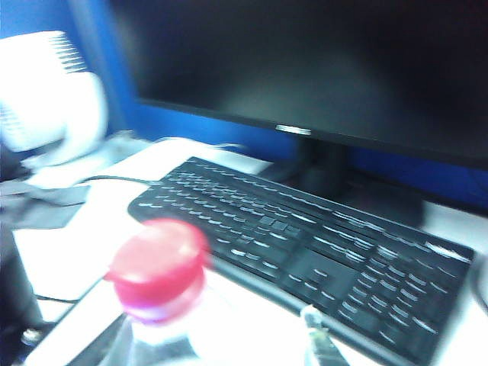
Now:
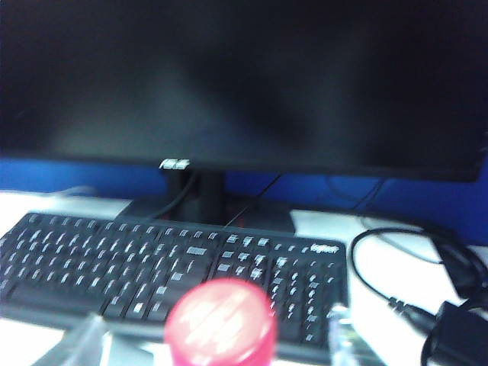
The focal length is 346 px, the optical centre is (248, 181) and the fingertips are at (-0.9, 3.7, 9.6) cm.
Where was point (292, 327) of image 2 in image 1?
[366, 318]
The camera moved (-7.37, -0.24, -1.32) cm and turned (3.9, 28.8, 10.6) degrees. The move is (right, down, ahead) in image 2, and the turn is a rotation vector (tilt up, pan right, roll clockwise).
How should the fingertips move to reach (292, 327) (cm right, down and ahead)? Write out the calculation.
Same point in image 1: (366, 318)
Lens distortion: small
Corrected for the turn = (366, 318) rotated by (-3.9, -28.8, -10.6) degrees = (214, 330)
Parallax in x = 214 − 292 = -78 px
Pixels from centre = 214 − 248 = -34 px
Depth = (focal length × move right − pixels from centre × move ahead) / parallax = (346 × (-7.37) − (-34) × (-1.32)) / (-78) = (-2550.02 − 44.88) / (-78) = -2594.9 / (-78) = 33.3 cm
Right of the camera = (x − centre x) × depth / focal length = (292 − 248) × 33.3 / 346 = 4.2 cm
Down from the camera = (y − centre y) × depth / focal length = (327 − 181) × 33.3 / 346 = 14.1 cm
Offset = (right, down, depth) − fingertips = (4.2, 14.1, 33.3) − (-0.9, 3.7, 9.6) = (5.1, 10.4, 23.7) cm
Would the fingertips close on that exact spot? no
